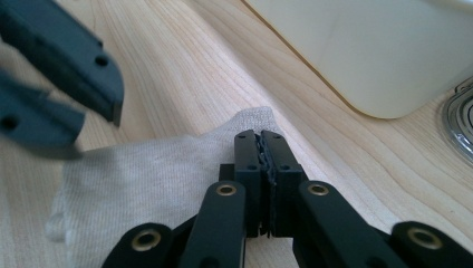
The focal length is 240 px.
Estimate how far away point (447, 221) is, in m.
0.120
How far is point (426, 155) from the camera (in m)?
0.140
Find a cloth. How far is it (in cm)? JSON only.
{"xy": [135, 183], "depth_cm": 10.6}
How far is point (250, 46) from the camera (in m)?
0.181
